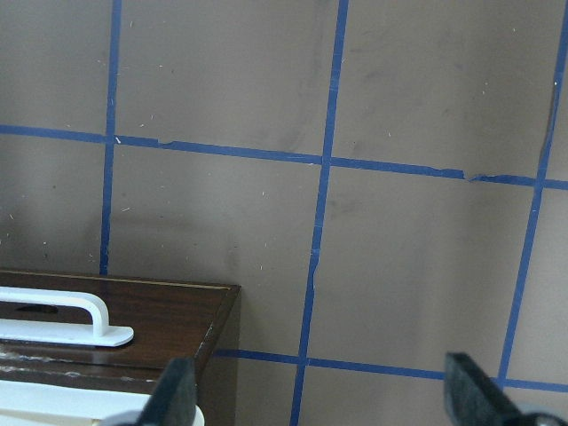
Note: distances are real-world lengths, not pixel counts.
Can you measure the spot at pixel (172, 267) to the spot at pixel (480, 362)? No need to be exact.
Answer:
about 38 centimeters
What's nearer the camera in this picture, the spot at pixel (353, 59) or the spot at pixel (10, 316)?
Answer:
the spot at pixel (10, 316)
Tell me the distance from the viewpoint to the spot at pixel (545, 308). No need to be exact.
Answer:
about 47 centimeters
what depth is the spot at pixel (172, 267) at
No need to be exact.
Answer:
about 48 centimeters
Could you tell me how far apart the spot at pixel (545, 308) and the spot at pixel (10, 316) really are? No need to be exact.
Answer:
about 55 centimeters
